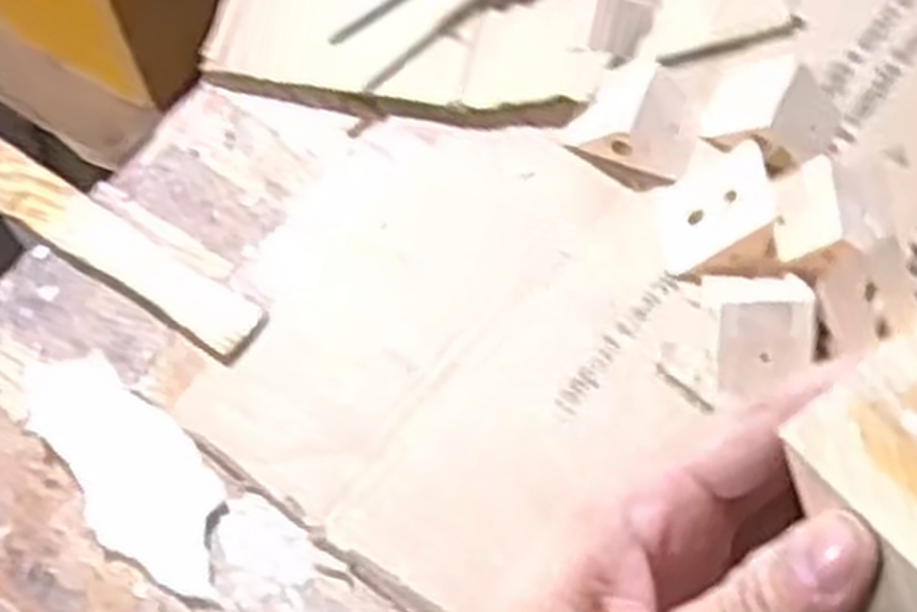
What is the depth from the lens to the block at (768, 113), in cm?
69.4
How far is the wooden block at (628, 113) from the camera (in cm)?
68.5
